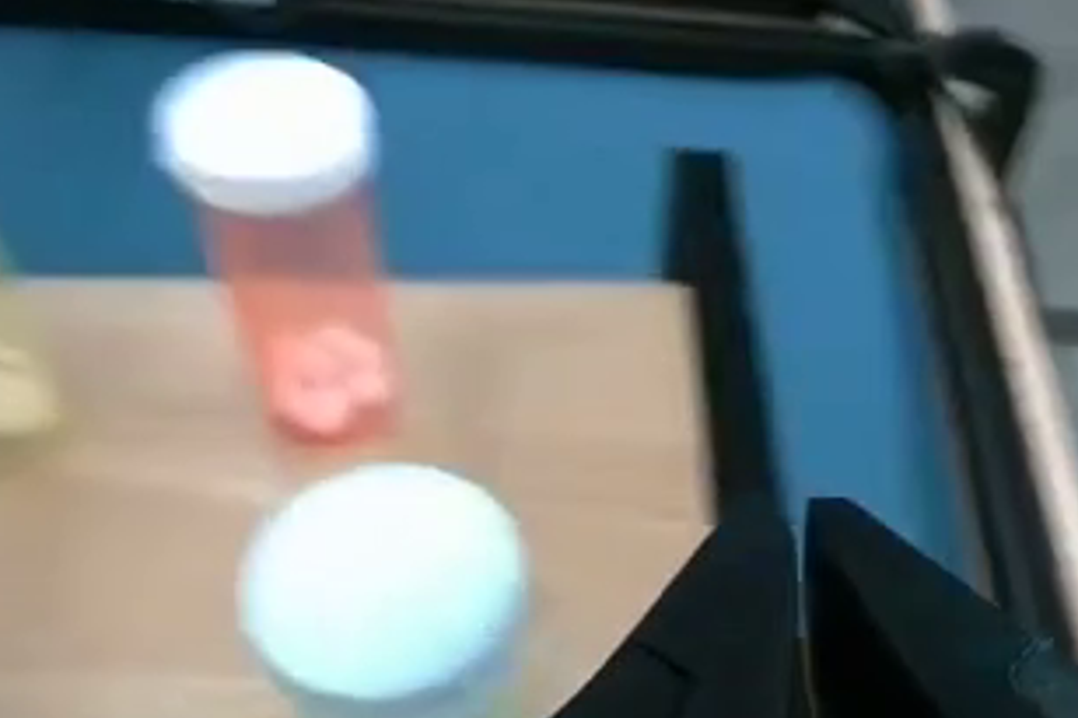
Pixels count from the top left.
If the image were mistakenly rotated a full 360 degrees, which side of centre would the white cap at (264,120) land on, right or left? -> left
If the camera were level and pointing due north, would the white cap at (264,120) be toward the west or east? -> west
